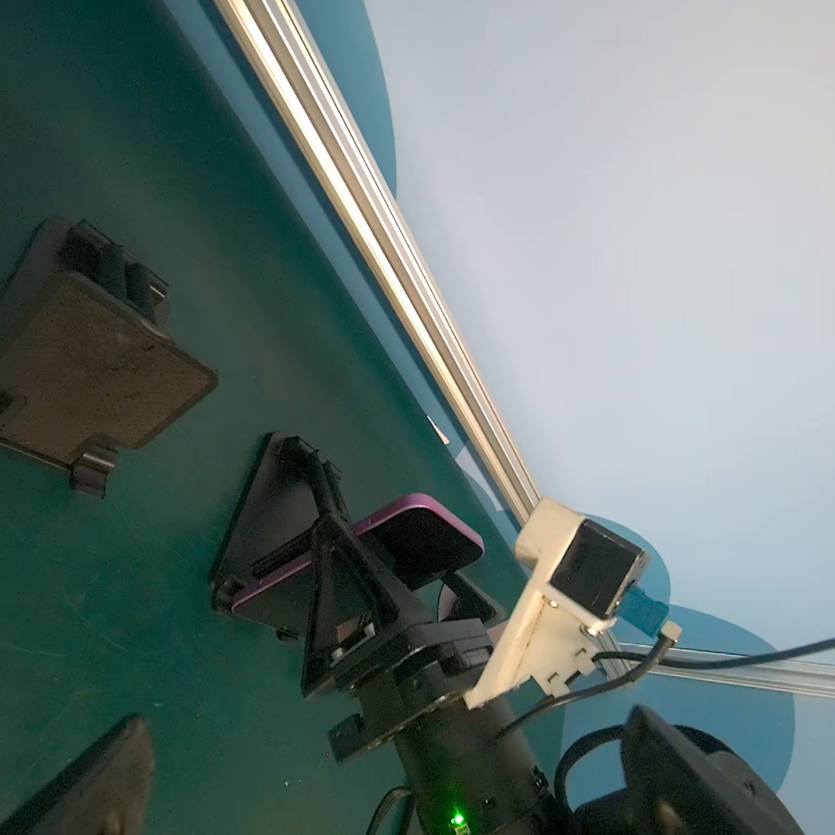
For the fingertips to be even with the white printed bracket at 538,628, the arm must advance eight centimetres.
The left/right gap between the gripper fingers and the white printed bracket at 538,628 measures six centimetres to the right.
